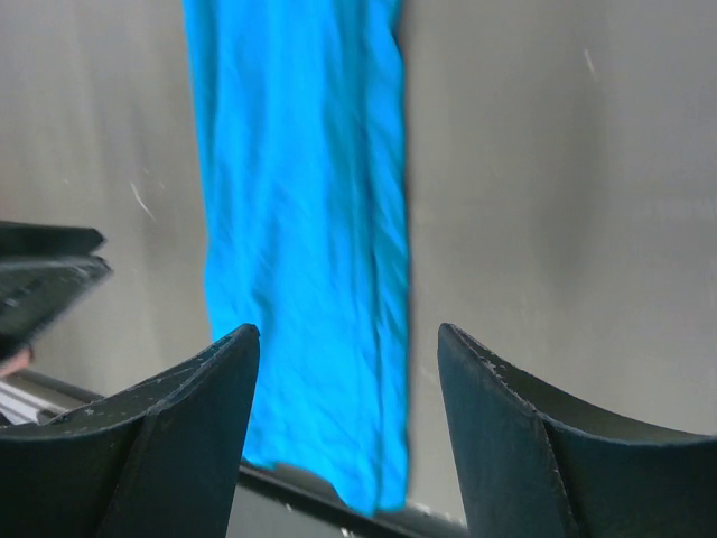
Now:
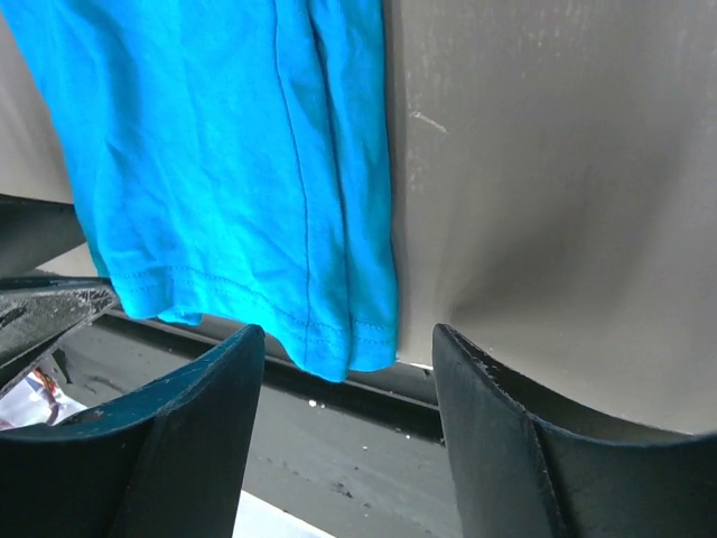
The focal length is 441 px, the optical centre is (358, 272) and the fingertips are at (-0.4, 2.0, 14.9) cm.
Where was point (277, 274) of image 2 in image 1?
[337, 441]
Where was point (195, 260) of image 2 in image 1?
[281, 426]
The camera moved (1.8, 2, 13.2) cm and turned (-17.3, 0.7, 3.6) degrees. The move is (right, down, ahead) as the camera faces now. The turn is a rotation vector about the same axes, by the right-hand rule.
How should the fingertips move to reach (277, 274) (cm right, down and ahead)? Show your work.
Match in image 1: (337, 441)
Lens distortion: small
With the camera's turn undone = (337, 441) rotated by (17.3, -0.7, -3.6) degrees = (339, 301)
Shift in x = 339 − 277 = 62 px
Pixels from centre = 339 − 358 = -19 px
Depth = (focal length × move right − pixels from centre × move ahead) ÷ shift = (441 × 1.8 − (-19) × 13.2) ÷ 62 = (793.8 − (-250.8)) ÷ 62 = 1044.6 ÷ 62 = 16.8 cm
Right of the camera = (x − centre x) × depth ÷ focal length = (277 − 358) × 16.8 ÷ 441 = -3.1 cm
Down from the camera = (y − centre y) × depth ÷ focal length = (274 − 272) × 16.8 ÷ 441 = 0.1 cm
From the fingertips = (right, down, depth) − fingertips = (-3.1, 0.1, 16.8) − (-0.4, 2.0, 14.9) = (-2.7, -1.9, 1.9) cm
Would closing now pinch that exact spot? no
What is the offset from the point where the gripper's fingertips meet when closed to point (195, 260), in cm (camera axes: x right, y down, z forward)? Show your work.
Match in image 1: (281, 426)
Lens distortion: small
With the camera's turn undone = (281, 426) rotated by (17.3, -0.7, -3.6) degrees = (285, 292)
Shift in x = 285 − 195 = 90 px
Pixels from centre = 285 − 358 = -73 px
Depth = (focal length × move right − pixels from centre × move ahead) ÷ shift = (441 × 1.8 − (-73) × 13.2) ÷ 90 = (793.8 − (-963.6)) ÷ 90 = 1757.4 ÷ 90 = 19.5 cm
Right of the camera = (x − centre x) × depth ÷ focal length = (195 − 358) × 19.5 ÷ 441 = -7.2 cm
Down from the camera = (y − centre y) × depth ÷ focal length = (260 − 272) × 19.5 ÷ 441 = -0.5 cm
From the fingertips = (right, down, depth) − fingertips = (-7.2, -0.5, 19.5) − (-0.4, 2.0, 14.9) = (-6.8, -2.5, 4.6) cm
Would closing now pinch that exact spot? no
